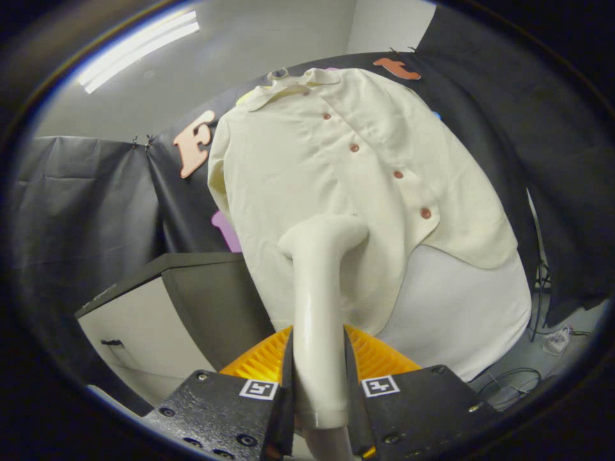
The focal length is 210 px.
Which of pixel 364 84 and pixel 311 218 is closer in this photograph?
pixel 311 218

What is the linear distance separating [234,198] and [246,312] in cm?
19.7

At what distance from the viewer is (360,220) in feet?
0.840

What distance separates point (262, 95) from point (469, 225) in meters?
0.482

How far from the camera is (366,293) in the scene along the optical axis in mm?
238

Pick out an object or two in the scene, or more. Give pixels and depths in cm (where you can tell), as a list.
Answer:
- shirt (343, 186): 28.5 cm
- dark curtain (547, 159)
- steamer (320, 307)
- cabinet (164, 307): 15.7 cm
- white cloth (458, 307): 20.5 cm

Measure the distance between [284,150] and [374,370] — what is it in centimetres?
34.4

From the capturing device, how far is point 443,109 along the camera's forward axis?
1.960 feet

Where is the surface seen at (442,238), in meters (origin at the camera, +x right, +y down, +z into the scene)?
(0.180, 0.010, 0.238)

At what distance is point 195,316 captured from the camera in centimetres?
16.4

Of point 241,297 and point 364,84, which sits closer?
point 241,297

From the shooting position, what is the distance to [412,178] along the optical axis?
10.52 inches

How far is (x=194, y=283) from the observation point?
19.0cm

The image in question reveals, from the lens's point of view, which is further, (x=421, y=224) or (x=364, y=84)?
(x=364, y=84)

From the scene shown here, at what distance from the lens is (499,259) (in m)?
0.201

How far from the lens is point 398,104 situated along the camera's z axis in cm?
30.7

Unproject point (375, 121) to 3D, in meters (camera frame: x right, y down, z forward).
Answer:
(0.113, -0.219, 0.306)

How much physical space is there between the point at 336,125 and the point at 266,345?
35.7cm
